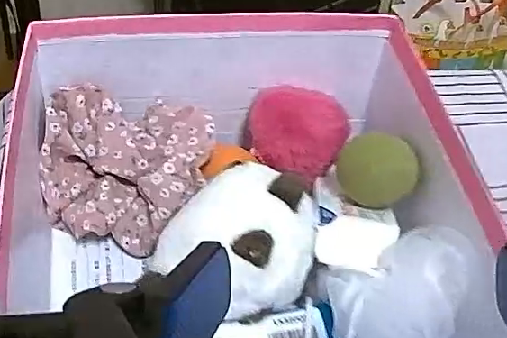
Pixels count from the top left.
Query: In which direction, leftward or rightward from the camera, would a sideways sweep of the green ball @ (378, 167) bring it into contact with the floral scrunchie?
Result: Leftward
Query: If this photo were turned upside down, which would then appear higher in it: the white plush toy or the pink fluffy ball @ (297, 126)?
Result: The white plush toy
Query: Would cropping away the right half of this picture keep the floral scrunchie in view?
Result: Yes
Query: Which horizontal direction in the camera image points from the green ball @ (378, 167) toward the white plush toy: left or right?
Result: Left
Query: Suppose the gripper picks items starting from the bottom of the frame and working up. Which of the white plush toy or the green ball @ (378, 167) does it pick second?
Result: The green ball
